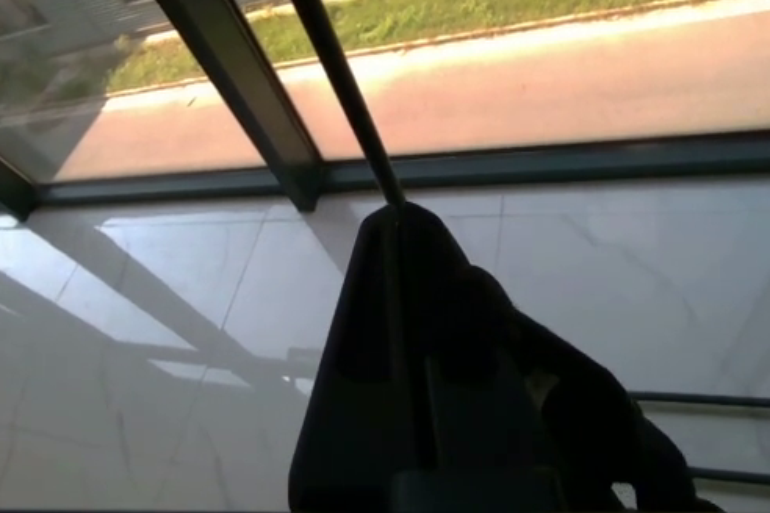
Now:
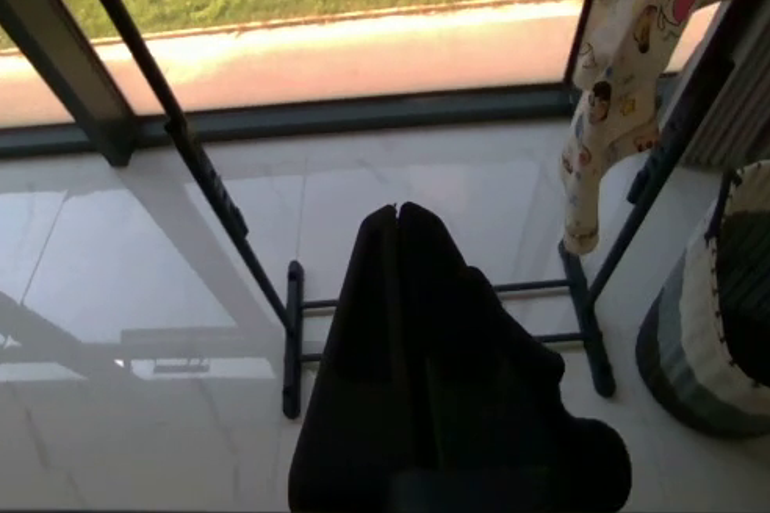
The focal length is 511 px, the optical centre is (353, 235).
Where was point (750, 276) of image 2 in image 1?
out of view
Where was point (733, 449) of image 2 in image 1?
out of view
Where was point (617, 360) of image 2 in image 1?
out of view
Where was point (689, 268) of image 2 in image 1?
out of view
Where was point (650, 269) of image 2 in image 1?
out of view
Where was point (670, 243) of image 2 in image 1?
out of view
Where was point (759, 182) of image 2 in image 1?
out of view
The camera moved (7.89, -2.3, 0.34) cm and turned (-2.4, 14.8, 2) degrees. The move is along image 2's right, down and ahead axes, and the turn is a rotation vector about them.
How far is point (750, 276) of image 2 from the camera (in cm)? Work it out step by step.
In image 1: out of view, so can't triangulate
Depth by eye ≈ 80.8 cm
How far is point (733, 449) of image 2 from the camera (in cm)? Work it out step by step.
In image 1: out of view, so can't triangulate
Depth by eye ≈ 79.0 cm
